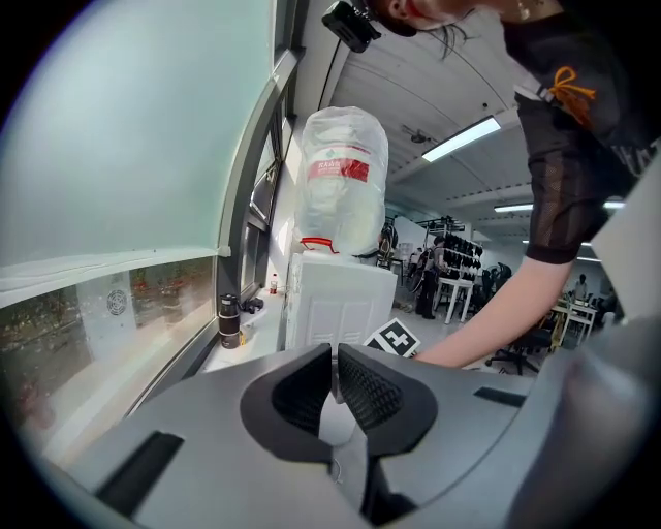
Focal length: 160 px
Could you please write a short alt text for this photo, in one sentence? A fisheye view past a gripper's dark jaws shows a person reaching in from the right inside a bright indoor workspace.
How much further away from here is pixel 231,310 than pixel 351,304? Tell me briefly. The front-to-back separation from pixel 351,304 back to pixel 231,310 is 0.20m.
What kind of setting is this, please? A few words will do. An indoor workshop or lab
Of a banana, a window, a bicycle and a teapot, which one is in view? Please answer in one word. Window
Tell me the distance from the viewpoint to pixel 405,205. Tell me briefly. The distance between the lens and pixel 405,205 is 4.08m.
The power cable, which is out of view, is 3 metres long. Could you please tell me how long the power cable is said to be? 3 metres
